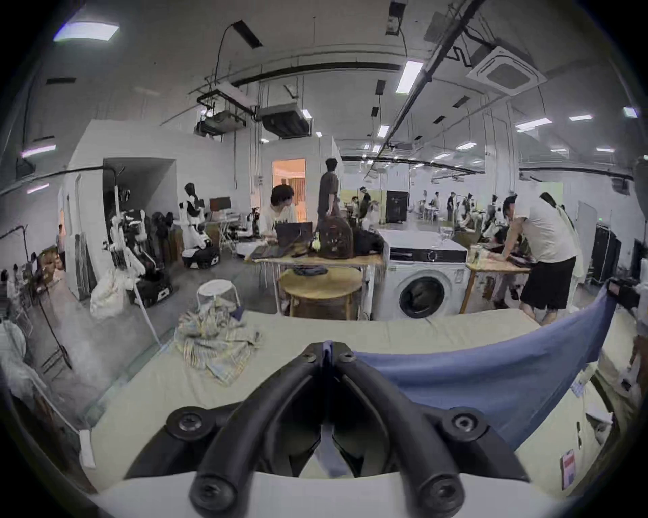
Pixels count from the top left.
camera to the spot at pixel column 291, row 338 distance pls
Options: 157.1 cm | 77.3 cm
77.3 cm
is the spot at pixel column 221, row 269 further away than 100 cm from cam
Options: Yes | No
Yes
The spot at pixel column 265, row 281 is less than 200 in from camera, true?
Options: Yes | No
Yes
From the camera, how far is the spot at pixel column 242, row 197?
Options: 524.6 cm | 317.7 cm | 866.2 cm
524.6 cm
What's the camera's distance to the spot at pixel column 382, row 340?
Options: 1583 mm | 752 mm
752 mm
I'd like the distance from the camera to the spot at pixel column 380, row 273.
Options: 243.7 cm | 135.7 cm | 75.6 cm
135.7 cm
